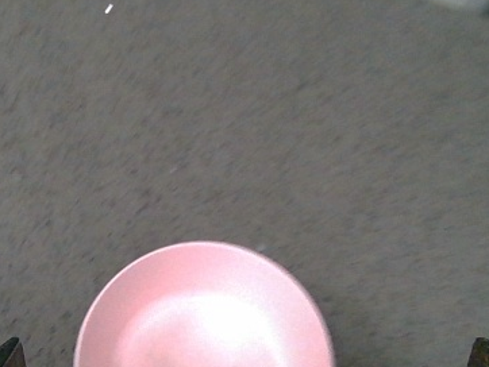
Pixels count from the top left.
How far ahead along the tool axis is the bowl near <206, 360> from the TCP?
144 millimetres from the fingertips.
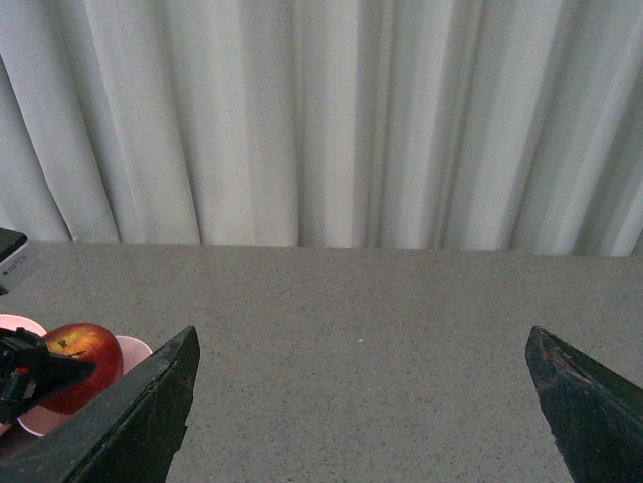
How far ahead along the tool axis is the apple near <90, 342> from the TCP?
197 millimetres from the fingertips.
